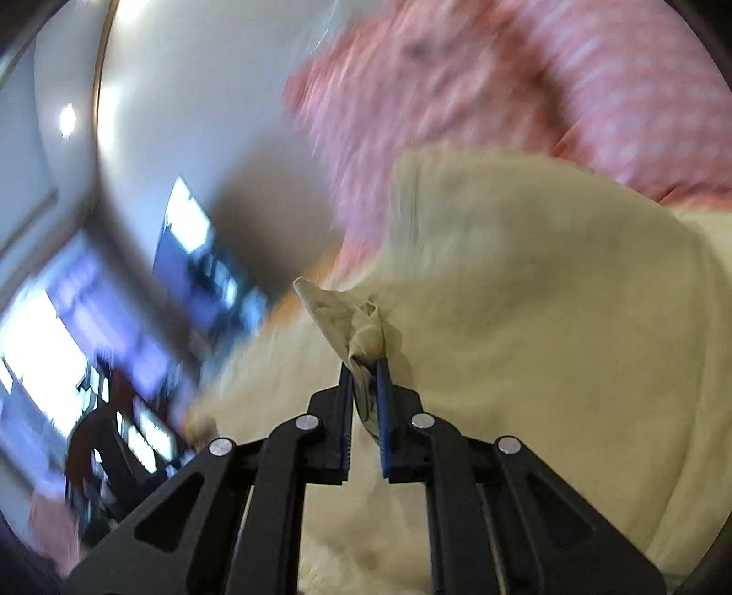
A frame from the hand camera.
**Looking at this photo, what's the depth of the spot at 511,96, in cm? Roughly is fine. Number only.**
28

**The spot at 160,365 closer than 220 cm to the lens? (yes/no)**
No.

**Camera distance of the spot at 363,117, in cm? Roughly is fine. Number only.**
41

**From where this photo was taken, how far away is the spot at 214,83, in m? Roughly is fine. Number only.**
0.59

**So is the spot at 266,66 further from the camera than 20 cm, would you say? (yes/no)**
Yes.

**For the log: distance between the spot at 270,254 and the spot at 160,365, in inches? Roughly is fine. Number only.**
127

